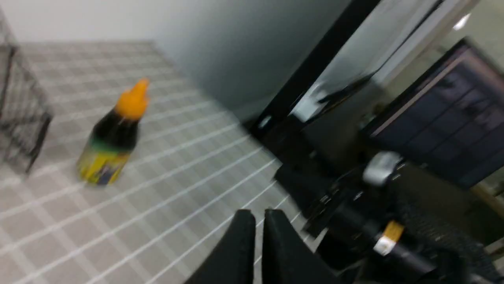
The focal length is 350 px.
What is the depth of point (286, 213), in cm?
69.4
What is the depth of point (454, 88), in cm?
102.9
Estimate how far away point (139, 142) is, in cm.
58.2
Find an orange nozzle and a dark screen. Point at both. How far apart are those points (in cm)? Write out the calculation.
Orange nozzle: at (132, 104), depth ~ 42.8 cm
Dark screen: at (444, 118), depth ~ 109.2 cm
Offset across the image ~ 73.0 cm
Depth offset = 109.2 - 42.8 = 66.4 cm
Straight-line distance = sqrt(offset across the image**2 + depth offset**2) = sqrt(73.0**2 + 66.4**2) = 98.7 cm
